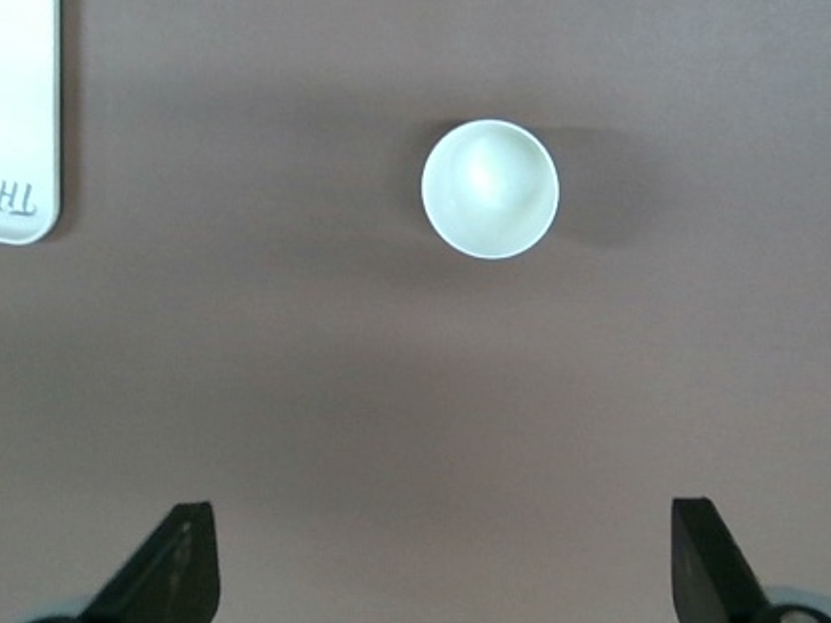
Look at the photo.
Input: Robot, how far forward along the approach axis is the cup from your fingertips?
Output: 0.336 m
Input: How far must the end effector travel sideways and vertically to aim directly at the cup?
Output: Right by 0.013 m and up by 0.045 m
